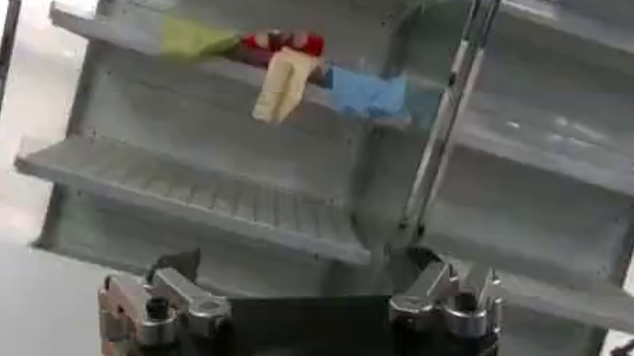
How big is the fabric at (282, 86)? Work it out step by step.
Physical size ≈ 18.1 cm
Opposite edges: (266, 121), (299, 52)
Size in the image = √((299 − 266)² + (121 − 52)²) = 76 px
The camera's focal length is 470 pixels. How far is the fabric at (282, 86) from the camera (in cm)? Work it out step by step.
Distance = focal length × physical size ÷ size in the image = 470 × 18.1 ÷ 76 = 111.9 cm
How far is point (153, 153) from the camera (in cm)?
149.3
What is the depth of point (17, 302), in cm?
49.3
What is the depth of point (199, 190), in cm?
128.9
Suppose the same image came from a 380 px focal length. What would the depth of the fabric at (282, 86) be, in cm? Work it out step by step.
Distance = focal length × physical size ÷ size in the image = 380 × 18.1 ÷ 76 = 90.5 cm
